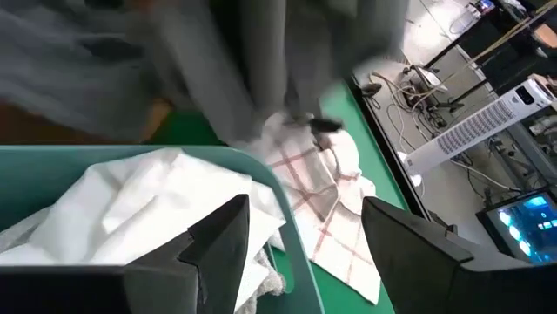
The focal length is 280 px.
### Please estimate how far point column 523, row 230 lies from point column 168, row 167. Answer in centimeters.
Roughly 302 cm in a straight line.

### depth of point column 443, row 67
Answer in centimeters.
Its depth is about 334 cm.

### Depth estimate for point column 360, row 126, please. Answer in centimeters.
It's 59 cm away.

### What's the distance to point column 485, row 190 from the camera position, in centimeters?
Maybe 269 cm.

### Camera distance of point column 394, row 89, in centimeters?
About 289 cm from the camera.

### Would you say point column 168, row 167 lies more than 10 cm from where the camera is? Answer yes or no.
yes

